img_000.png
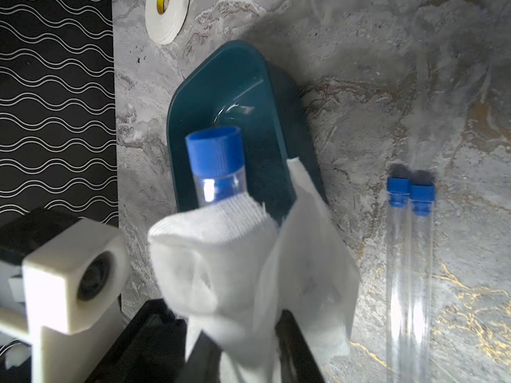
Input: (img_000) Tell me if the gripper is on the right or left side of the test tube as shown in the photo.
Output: Left
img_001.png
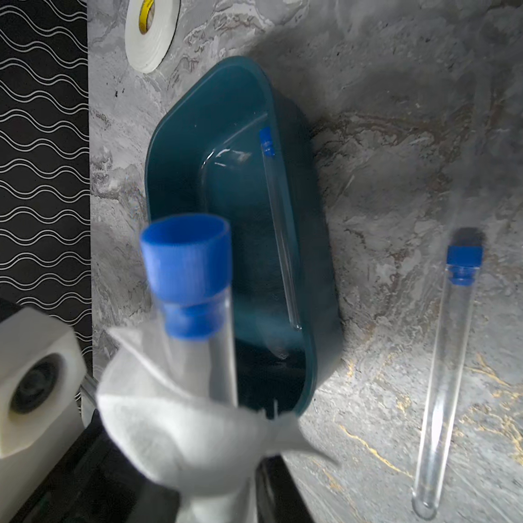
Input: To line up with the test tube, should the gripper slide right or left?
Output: Right
